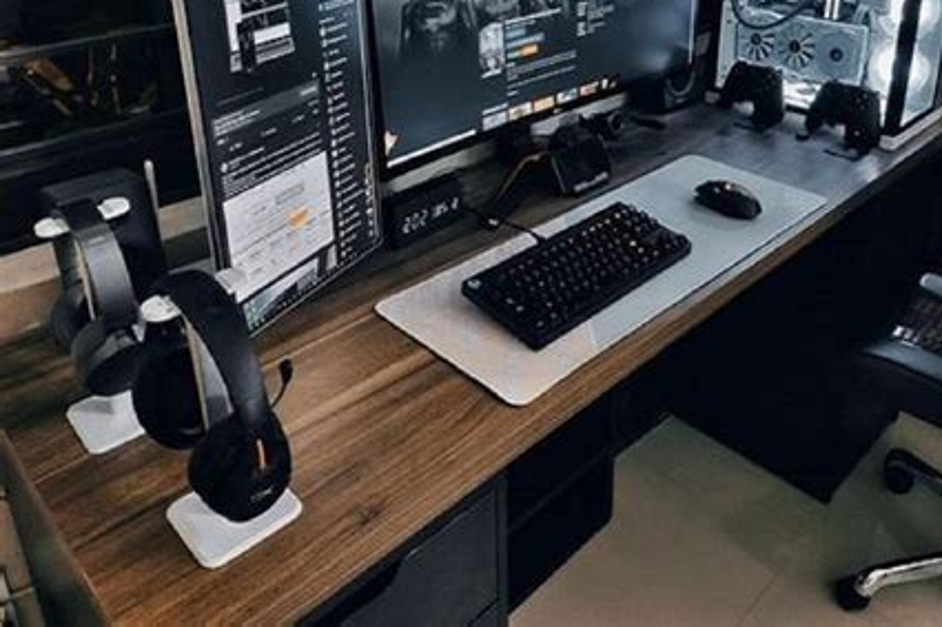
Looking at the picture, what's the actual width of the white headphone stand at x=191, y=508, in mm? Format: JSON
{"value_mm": 125}
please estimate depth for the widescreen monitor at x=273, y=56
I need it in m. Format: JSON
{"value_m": 1.617}
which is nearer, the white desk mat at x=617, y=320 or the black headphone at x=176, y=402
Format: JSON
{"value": "black headphone"}
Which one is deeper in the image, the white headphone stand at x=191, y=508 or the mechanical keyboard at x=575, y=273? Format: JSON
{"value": "mechanical keyboard"}
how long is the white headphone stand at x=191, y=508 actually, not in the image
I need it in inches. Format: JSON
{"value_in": 11.0}
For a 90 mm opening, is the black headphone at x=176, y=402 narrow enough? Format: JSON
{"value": false}
